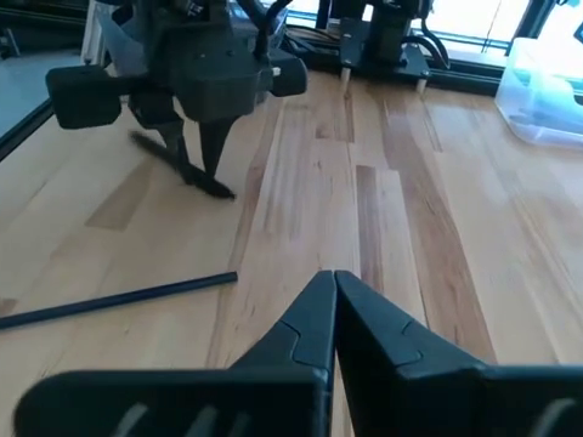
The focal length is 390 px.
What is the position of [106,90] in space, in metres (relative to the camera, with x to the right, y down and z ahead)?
(-0.118, -0.082, 0.252)

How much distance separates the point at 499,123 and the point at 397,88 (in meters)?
0.142

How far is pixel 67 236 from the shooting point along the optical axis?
0.290m

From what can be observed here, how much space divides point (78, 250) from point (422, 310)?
247 millimetres

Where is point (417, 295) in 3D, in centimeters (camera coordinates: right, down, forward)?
(9.1, 5.6, 28.4)

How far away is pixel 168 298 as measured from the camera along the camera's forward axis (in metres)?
0.261

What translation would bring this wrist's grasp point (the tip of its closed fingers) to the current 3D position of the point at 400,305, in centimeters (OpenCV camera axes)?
(6.4, 4.3, 16.7)

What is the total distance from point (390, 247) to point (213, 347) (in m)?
0.159

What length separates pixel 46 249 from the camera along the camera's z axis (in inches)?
10.99

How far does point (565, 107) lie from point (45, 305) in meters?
0.523

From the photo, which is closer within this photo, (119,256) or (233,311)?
(233,311)

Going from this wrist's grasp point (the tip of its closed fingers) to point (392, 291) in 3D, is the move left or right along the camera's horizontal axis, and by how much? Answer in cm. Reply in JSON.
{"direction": "right", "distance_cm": 6.1}

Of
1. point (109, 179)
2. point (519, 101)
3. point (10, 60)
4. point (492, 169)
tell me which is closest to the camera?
point (109, 179)

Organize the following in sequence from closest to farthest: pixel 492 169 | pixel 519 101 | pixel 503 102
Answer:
pixel 492 169
pixel 519 101
pixel 503 102

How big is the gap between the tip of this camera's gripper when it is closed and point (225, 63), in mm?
182

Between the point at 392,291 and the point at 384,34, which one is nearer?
the point at 392,291

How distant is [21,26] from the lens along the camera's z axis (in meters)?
0.557

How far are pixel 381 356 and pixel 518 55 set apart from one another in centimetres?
56.6

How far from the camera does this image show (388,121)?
471 millimetres

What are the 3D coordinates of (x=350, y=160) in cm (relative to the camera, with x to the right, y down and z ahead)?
(6.0, -5.9, 40.2)

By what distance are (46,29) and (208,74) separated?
1.545 feet

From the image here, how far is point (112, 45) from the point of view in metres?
0.438

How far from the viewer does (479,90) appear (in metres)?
0.557

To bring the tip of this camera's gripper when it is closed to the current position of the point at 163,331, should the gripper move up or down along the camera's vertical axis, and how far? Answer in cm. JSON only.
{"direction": "down", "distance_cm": 5.1}

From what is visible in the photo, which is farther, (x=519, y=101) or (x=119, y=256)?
(x=519, y=101)

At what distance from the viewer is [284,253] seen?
301 millimetres

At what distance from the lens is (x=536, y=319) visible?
0.913 ft
